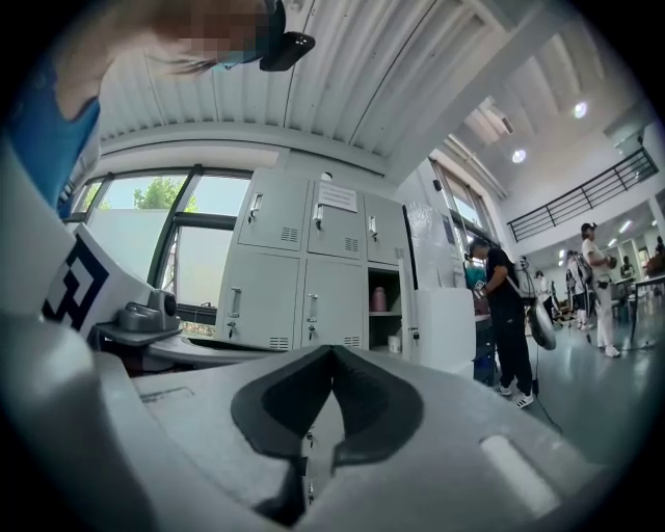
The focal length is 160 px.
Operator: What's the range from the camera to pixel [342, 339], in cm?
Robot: about 60.7 cm
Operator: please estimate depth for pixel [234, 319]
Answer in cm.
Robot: about 49.8 cm
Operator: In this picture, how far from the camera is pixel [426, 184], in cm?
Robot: about 204.3 cm
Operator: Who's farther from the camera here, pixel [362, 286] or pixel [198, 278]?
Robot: pixel [198, 278]
